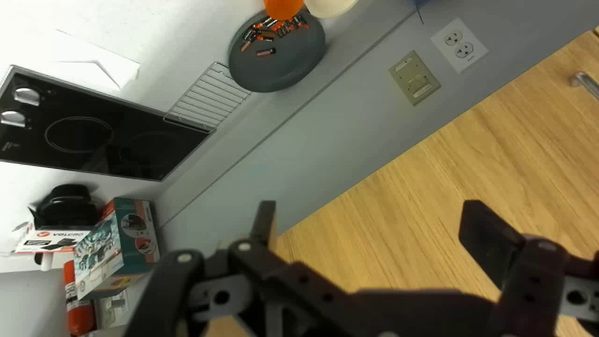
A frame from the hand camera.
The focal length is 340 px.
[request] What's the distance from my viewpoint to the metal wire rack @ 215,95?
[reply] About 922 mm
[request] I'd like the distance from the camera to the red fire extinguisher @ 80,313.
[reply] About 1308 mm
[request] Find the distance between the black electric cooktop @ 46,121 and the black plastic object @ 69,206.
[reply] About 353 mm
